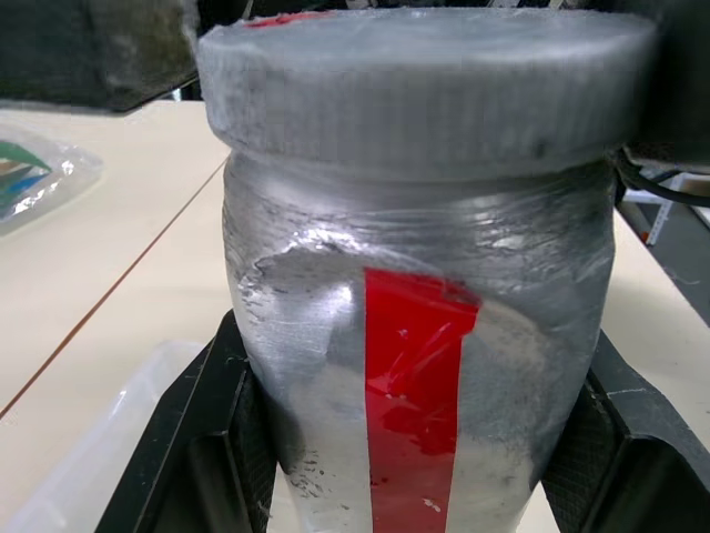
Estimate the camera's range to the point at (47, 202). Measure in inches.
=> 14.0 in
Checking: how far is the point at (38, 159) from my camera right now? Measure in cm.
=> 34.5 cm
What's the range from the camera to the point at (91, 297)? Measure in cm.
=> 27.5 cm
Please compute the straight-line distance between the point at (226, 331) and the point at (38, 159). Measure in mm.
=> 371 mm
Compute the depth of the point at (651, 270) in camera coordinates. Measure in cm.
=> 31.0 cm
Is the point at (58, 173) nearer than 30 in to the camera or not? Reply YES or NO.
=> YES
